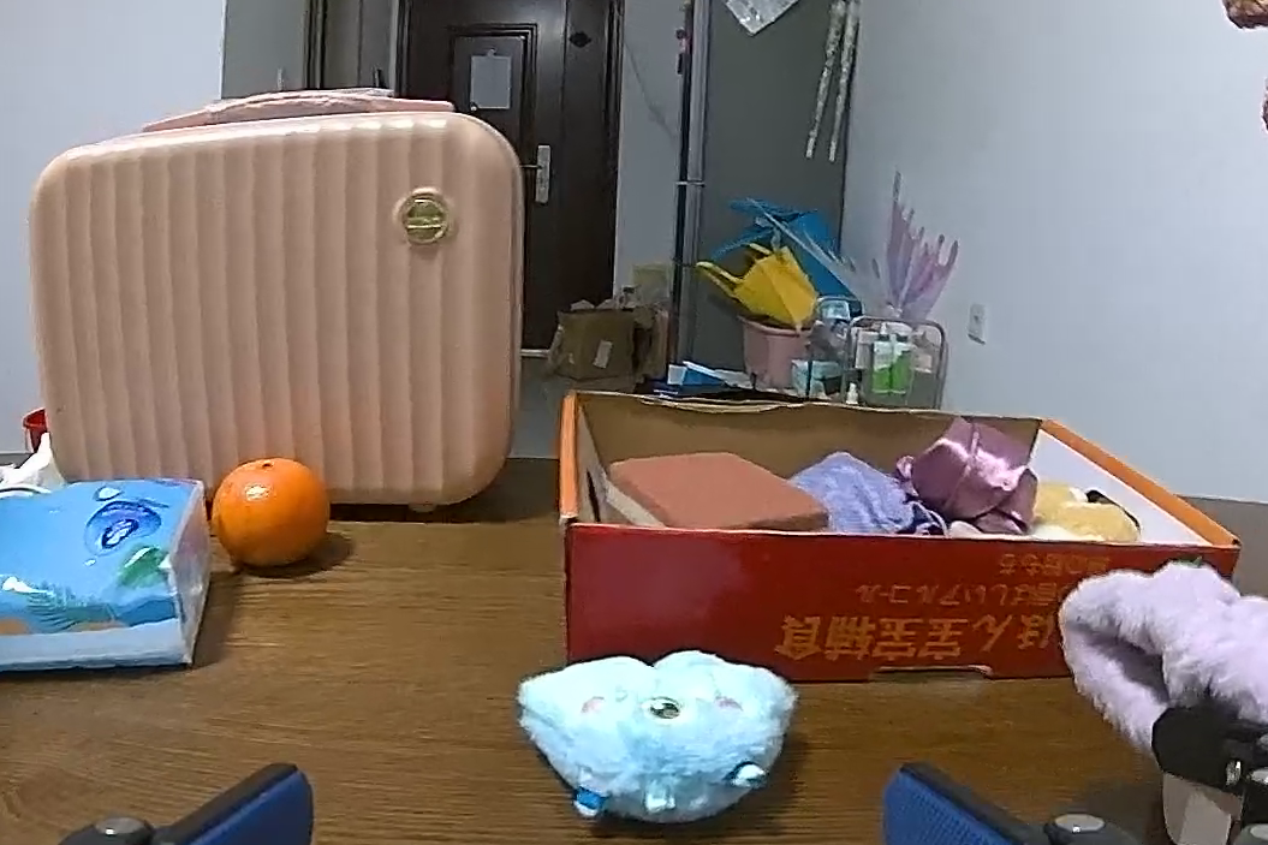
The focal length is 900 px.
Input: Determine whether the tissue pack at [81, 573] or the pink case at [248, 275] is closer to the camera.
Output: the tissue pack
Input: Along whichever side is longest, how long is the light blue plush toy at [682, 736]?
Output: ~82 mm
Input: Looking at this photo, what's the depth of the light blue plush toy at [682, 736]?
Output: ~273 mm
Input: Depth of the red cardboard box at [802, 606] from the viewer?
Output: ~353 mm
